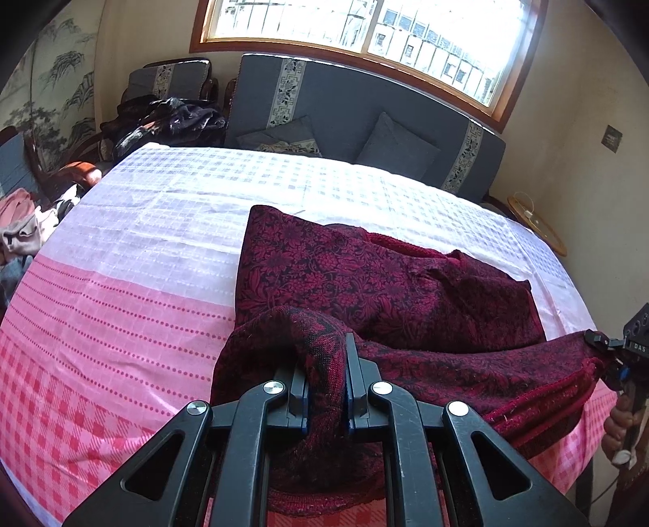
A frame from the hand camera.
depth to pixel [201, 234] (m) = 0.284
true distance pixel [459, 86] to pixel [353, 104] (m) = 0.879
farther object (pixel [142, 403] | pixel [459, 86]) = pixel [459, 86]
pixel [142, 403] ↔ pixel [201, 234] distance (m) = 0.210
